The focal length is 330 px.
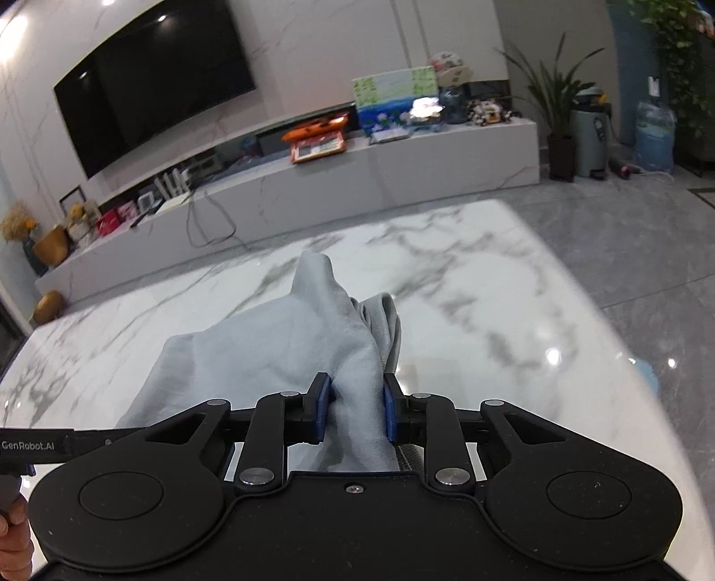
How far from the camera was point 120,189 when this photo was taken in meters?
1.586

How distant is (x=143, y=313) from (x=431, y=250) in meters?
0.443

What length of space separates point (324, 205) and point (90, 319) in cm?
108.5

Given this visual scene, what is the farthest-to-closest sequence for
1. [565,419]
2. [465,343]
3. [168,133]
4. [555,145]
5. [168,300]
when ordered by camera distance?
[168,133], [555,145], [168,300], [465,343], [565,419]

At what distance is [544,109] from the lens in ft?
3.819

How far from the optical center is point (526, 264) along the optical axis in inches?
12.70

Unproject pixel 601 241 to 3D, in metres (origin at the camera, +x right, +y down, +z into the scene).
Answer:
(0.846, -0.201, 0.915)

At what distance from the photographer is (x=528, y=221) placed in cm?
111.1

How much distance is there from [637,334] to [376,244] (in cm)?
72.0

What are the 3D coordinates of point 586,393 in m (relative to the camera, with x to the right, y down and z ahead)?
(0.168, 0.068, 0.194)

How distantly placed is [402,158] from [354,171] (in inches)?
8.12

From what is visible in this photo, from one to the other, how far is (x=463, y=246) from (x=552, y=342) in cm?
17.2

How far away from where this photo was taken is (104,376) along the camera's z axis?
356 mm

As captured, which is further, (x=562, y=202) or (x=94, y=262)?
(x=94, y=262)

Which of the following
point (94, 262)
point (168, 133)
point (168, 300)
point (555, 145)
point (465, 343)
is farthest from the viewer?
point (94, 262)

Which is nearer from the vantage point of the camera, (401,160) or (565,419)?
(565,419)

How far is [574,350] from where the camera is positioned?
226 millimetres

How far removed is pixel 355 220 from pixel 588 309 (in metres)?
1.250

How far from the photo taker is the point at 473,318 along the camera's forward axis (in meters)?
0.286

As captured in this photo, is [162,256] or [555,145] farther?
[162,256]

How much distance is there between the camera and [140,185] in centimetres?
159.6

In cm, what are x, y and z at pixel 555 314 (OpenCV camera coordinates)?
(17.8, 1.3, 26.1)

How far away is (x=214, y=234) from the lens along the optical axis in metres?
1.506
